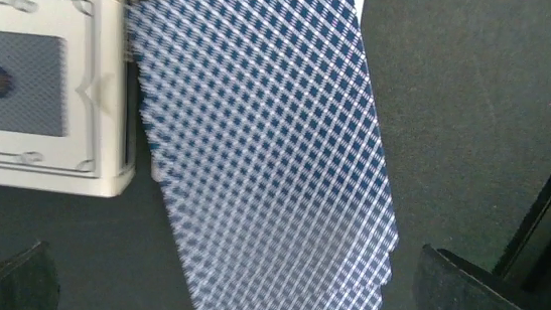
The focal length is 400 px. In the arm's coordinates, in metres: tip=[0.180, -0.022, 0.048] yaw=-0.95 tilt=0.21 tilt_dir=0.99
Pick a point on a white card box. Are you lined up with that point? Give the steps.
White card box: at (11, 83)
Spot straight below the gripper: (244, 209)
Gap right in the picture ≈ -0.066 m
Gap up in the picture ≈ 0.042 m
Picture right, in the arm's axes = (cos(yaw), sin(yaw)) = (cos(-0.95), sin(-0.95)) = (0.582, -0.813)
Picture up, in the arm's axes = (-sin(yaw), cos(yaw)) = (0.813, 0.582)
Move = gap right × picture right + gap up × picture up = -0.066 × (0.582, -0.813) + 0.042 × (0.813, 0.582) = (-0.004, 0.078) m
Target = tip + move = (0.180, -0.022) + (-0.004, 0.078) = (0.176, 0.056) m
Length of the move = √((-0.004)² + 0.078²) = 0.078 m
Lined up (within 0.02 m)? 0.078 ≥ 0.02, so no
